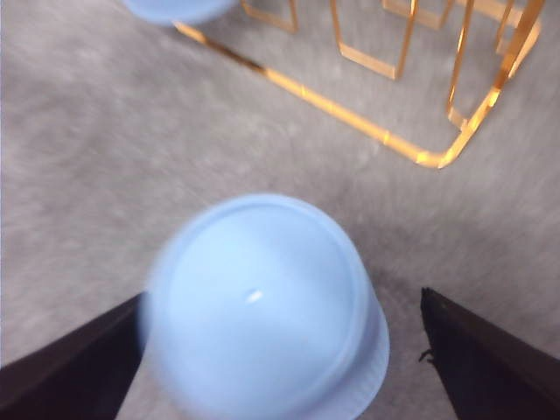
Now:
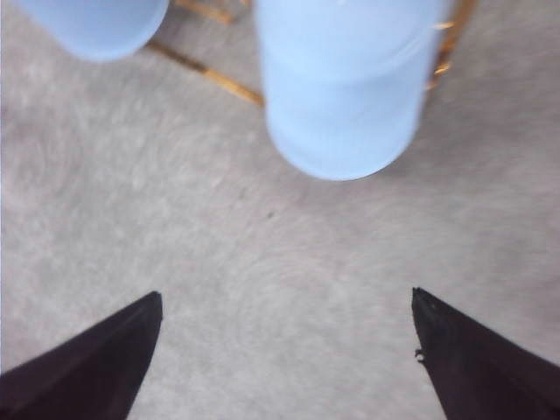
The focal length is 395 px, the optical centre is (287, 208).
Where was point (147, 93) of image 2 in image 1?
[193, 82]
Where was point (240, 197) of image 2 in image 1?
[269, 186]
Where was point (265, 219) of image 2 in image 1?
hidden
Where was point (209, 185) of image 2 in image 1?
[237, 171]
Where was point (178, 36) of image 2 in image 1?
[240, 42]
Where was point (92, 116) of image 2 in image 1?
[130, 97]
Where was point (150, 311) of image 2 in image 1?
on the gripper
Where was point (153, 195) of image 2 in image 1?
[171, 175]
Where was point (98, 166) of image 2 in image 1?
[119, 142]
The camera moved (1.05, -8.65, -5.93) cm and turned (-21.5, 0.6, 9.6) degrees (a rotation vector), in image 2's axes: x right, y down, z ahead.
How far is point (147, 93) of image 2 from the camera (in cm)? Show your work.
In image 1: (193, 82)
Lens distortion: small
Without the rotation = (193, 82) rotated by (21.5, -0.6, -9.6) degrees = (129, -90)
Shift in y = -90 − 93 = -183 px
Pixels from centre = -90 − 208 = -298 px
Depth = (focal length × move down − pixels from centre × move ahead) ÷ shift = (395 × (-8.65) − (-298) × (-5.93)) ÷ (-183) = (-3416.75 − 1767.14) ÷ (-183) = -5183.89 ÷ (-183) = 28.3 cm
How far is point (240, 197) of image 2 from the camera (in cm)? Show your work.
In image 1: (269, 186)
Lens distortion: small
Without the rotation = (269, 186) rotated by (21.5, -0.6, -9.6) degrees = (246, 31)
Shift in y = 31 − 197 = -166 px
Pixels from centre = 31 − 208 = -177 px
Depth = (focal length × move down − pixels from centre × move ahead) ÷ shift = (395 × (-8.65) − (-177) × (-5.93)) ÷ (-166) = (-3416.75 − 1049.61) ÷ (-166) = -4466.36 ÷ (-166) = 26.9 cm
